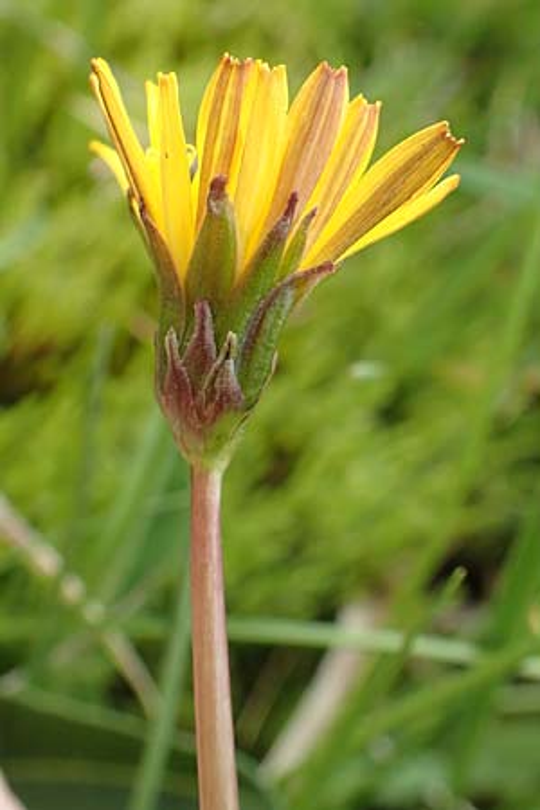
Depth estimate for the yellow petal located at <175, 175>, please. Use mm.
=> 122 millimetres
